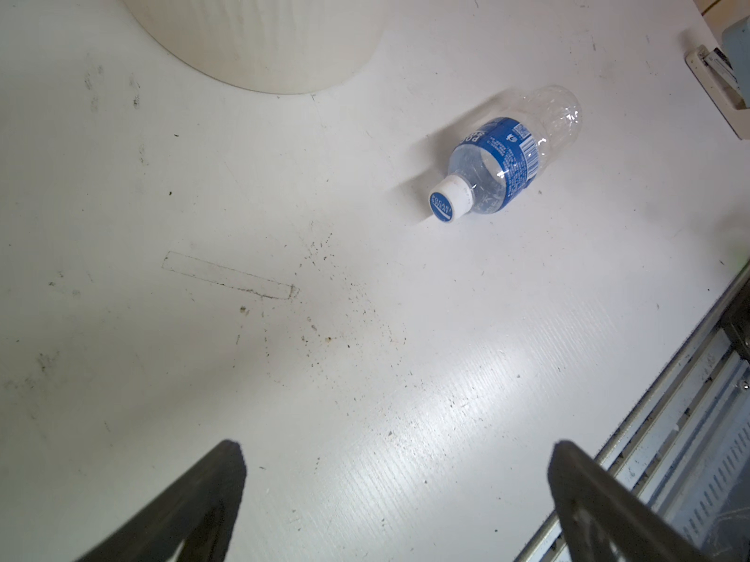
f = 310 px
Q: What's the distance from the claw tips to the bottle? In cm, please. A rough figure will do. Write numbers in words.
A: Twenty-two centimetres
